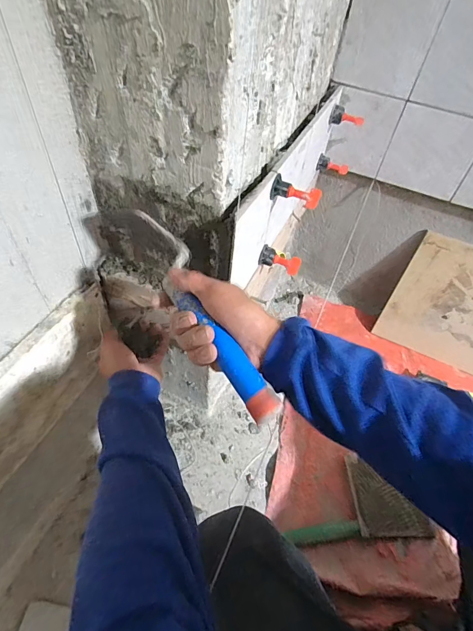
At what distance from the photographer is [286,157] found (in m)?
0.459

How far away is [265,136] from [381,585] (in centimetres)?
70.6

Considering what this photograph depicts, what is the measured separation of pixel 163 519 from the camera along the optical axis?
0.315m

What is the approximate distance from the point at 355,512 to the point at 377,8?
858mm

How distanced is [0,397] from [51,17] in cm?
37.9

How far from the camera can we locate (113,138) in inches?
14.81

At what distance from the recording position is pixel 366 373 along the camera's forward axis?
0.298 meters

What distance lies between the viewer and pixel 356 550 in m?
0.640

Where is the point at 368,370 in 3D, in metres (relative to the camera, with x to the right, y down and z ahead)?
(0.109, 0.045, 0.299)

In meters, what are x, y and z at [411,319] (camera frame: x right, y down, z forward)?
(0.436, 0.010, 0.901)

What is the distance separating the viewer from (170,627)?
0.246 m

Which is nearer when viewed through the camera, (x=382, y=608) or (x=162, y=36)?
(x=162, y=36)

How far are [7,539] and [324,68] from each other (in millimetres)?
888

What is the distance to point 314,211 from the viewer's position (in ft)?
2.882

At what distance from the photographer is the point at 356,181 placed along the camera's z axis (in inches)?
30.24

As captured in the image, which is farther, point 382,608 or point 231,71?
point 382,608

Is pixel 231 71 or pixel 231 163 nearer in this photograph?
pixel 231 71

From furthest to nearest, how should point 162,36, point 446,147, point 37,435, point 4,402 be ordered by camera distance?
point 446,147 → point 37,435 → point 4,402 → point 162,36

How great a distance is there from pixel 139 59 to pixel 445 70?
21.16 inches

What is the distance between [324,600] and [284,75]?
0.573 metres

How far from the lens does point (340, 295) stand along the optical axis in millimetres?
1006

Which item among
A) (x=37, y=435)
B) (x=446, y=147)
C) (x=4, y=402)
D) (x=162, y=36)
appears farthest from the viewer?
(x=446, y=147)

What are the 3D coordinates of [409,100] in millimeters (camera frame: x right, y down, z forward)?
(302, -375, 631)
